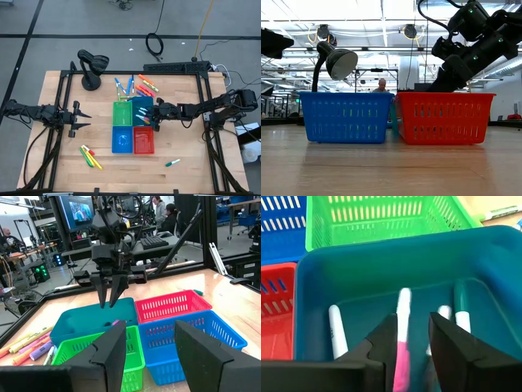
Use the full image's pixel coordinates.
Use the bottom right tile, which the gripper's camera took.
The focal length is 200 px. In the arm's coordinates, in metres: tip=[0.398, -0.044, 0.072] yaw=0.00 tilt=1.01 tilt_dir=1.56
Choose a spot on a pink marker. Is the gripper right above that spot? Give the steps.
Pink marker: pixel (402, 322)
Spot straight below the gripper: (402, 356)
Gap right in the image ≈ 0.000 m
Gap up in the image ≈ 0.028 m
Image right, in the arm's axes = (cos(yaw), sin(yaw)) = (cos(0.00), sin(0.00)) = (1.000, 0.000)
Image up, in the arm's axes = (-sin(yaw), cos(yaw)) = (0.000, 1.000)
Move = gap right × image right + gap up × image up = 0.000 × (1.000, 0.000) + 0.028 × (0.000, 1.000) = (0.000, 0.028) m
Goal = tip + move = (0.398, -0.044) + (0.000, 0.028) = (0.398, -0.016) m
Distance to move = √(0.000² + 0.028²) = 0.028 m
Lined up (within 0.02 m)? 0.028 ≥ 0.02, so no
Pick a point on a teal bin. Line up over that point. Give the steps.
Teal bin: pixel (378, 244)
Spot straight below the gripper: (402, 356)
Gap right in the image ≈ -0.022 m
Gap up in the image ≈ 0.068 m
Image right, in the arm's axes = (cos(yaw), sin(yaw)) = (cos(0.00), sin(0.00)) = (1.000, 0.000)
Image up, in the arm's axes = (-sin(yaw), cos(yaw)) = (0.000, 1.000)
Move = gap right × image right + gap up × image up = -0.022 × (1.000, 0.000) + 0.068 × (0.000, 1.000) = (-0.022, 0.068) m
Goal = tip + move = (0.398, -0.044) + (-0.022, 0.068) = (0.376, 0.024) m
Distance to move = √((-0.022)² + 0.068²) = 0.071 m
Lined up already (within 0.02 m)? 0.071 ≥ 0.02, so no
